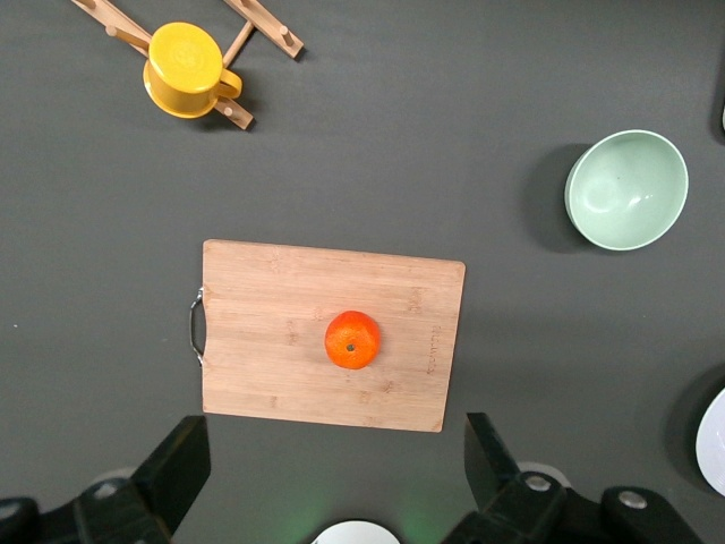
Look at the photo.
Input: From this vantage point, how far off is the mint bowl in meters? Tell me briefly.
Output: The mint bowl lies at roughly 0.536 meters from the camera.
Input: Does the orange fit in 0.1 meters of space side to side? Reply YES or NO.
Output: YES.
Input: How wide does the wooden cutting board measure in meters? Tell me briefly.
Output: In reality, the wooden cutting board is 0.326 meters wide.
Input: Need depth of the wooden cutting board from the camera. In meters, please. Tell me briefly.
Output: From the lens, the wooden cutting board is about 0.580 meters away.
